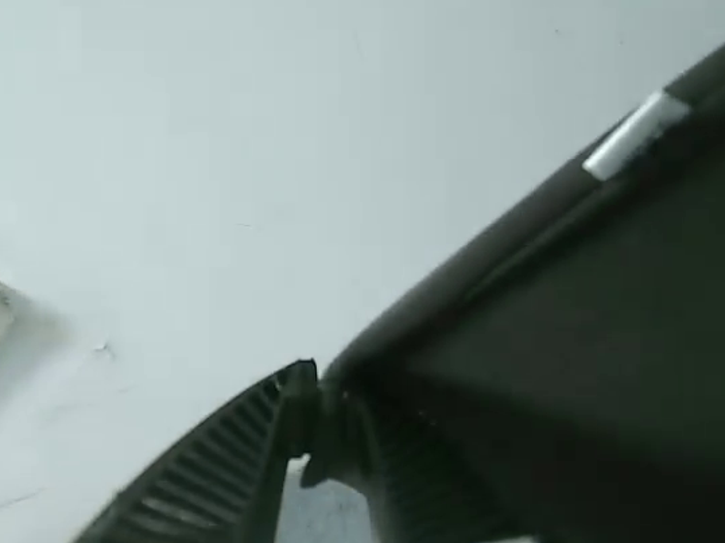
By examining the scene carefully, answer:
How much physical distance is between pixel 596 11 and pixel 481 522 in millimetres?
355

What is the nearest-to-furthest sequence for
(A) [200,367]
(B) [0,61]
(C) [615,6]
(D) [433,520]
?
(D) [433,520] < (B) [0,61] < (C) [615,6] < (A) [200,367]

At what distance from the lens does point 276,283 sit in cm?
42.9

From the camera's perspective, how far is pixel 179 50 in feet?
1.09

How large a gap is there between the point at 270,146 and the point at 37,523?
396 millimetres

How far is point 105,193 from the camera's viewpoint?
1.208 feet

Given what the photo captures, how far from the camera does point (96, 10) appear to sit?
1.030 feet

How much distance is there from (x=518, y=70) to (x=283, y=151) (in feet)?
0.50

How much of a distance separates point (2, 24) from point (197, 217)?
0.474 ft

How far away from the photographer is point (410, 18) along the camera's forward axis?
347 mm

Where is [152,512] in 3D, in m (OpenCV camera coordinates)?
(-0.030, 0.034, 0.087)

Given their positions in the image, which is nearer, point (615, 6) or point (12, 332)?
point (615, 6)

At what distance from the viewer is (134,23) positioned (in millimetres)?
321

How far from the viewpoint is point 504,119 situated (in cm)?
39.1

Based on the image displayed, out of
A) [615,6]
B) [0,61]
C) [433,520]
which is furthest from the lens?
[615,6]

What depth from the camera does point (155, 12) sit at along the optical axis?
1.051 feet

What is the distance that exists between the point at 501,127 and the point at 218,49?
182 mm

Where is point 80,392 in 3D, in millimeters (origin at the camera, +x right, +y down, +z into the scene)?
(-209, 90, 450)

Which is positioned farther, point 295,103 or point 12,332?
point 12,332

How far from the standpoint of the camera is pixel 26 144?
1.125 ft

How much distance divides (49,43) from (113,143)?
6.0 centimetres

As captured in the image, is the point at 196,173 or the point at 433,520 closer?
the point at 433,520

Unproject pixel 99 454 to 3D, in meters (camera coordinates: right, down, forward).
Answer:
(-0.211, 0.147, 0.490)
